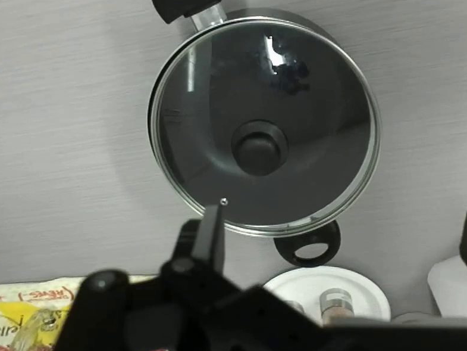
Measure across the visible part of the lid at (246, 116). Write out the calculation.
True span ≈ 24.5 cm
Edges: (162, 72), (367, 180)
Span in pixels = √((367 - 162)² + (180 - 72)²) = 232 px
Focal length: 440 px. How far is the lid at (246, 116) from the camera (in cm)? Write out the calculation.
Distance = focal length · true span / span in pixels = 440 · 24.5 / 232 = 46.5 cm
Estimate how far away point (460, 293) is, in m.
0.603
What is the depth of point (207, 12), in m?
0.419
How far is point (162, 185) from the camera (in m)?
0.625
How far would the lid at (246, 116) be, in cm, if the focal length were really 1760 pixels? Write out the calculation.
Distance = focal length · true span / span in pixels = 1760 · 24.5 / 232 = 185.9 cm
